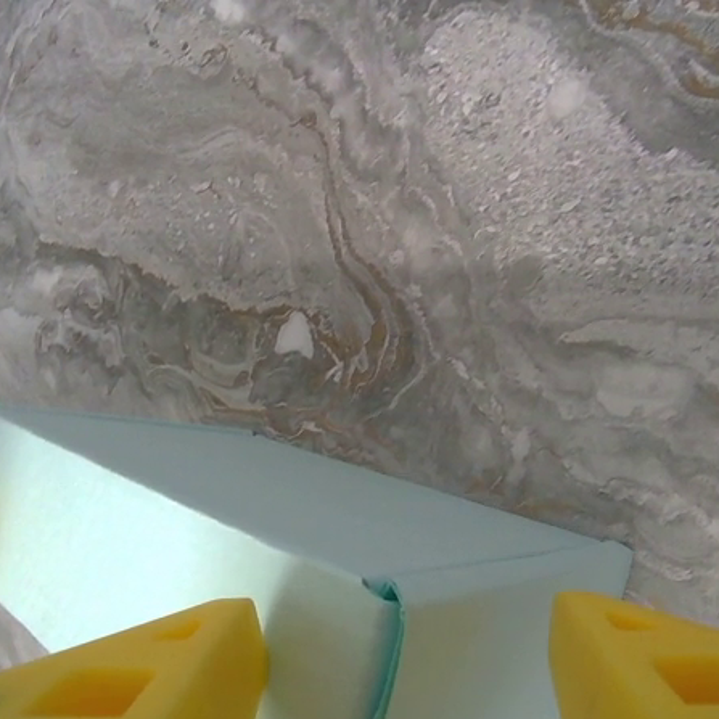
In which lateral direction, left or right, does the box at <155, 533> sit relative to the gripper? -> Left
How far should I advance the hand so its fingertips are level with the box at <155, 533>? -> 2.4 centimeters
